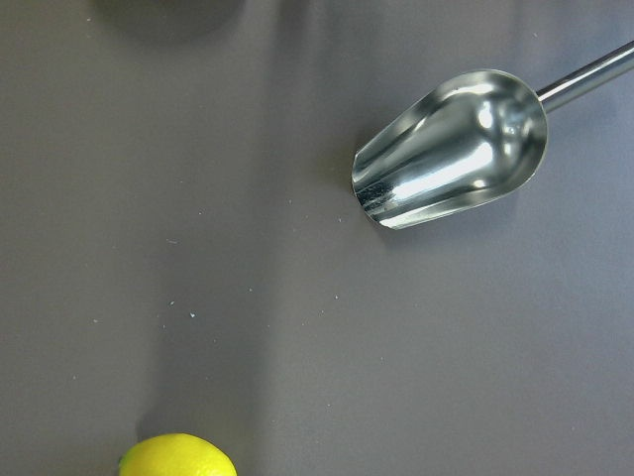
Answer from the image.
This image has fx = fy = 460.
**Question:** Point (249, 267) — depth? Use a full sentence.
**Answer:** In camera coordinates, point (249, 267) has a depth of 0.377 m.

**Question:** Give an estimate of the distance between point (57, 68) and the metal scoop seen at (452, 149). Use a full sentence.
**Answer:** Taking depth into account, point (57, 68) and the metal scoop seen at (452, 149) are 0.332 m apart.

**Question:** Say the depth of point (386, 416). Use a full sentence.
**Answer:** Point (386, 416) lies at roughly 0.373 m from the camera.

